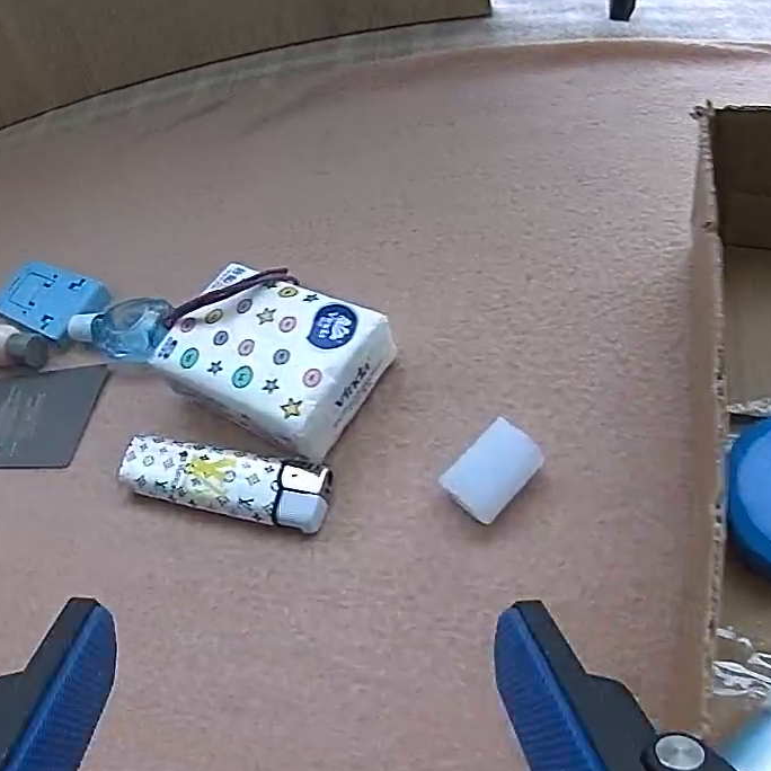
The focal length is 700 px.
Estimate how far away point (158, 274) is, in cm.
32.3
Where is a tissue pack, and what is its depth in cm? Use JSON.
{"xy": [289, 359], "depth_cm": 23.3}
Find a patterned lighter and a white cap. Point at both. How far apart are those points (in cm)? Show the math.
Patterned lighter: pixel (227, 483), depth ≈ 23.7 cm
White cap: pixel (492, 471), depth ≈ 20.8 cm
Gap in the image plane ≈ 8.4 cm
Depth gap = 23.7 - 20.8 = 2.9 cm
Distance = √(gap in the image plane² + depth gap²) = √(8.4² + 2.9²) = 8.9 cm
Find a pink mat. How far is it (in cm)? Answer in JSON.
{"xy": [300, 189], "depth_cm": 32.1}
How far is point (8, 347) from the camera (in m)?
0.311
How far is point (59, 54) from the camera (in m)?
0.440
